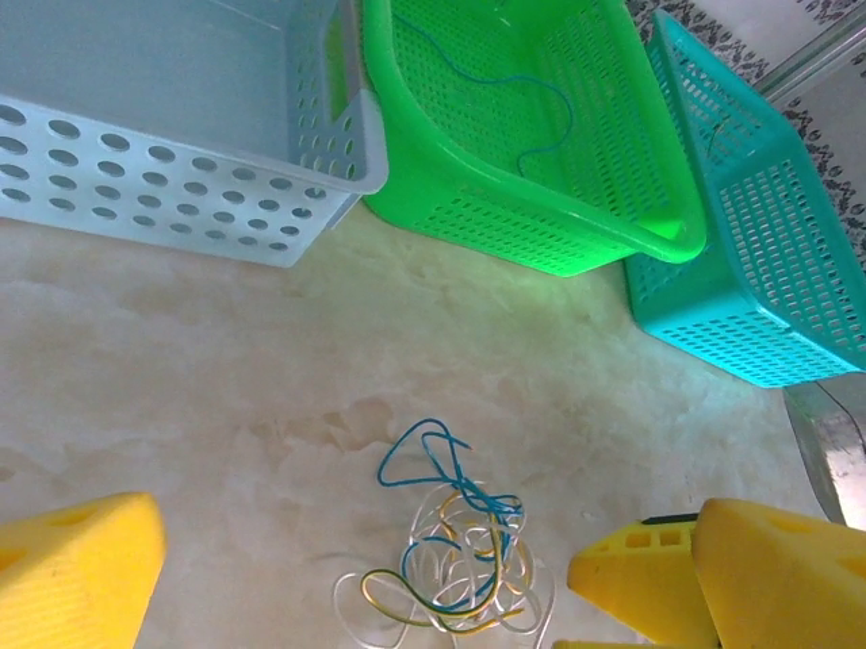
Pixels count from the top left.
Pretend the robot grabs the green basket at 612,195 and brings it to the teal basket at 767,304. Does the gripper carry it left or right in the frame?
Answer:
Right
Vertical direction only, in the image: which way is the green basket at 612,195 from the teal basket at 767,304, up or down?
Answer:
Up
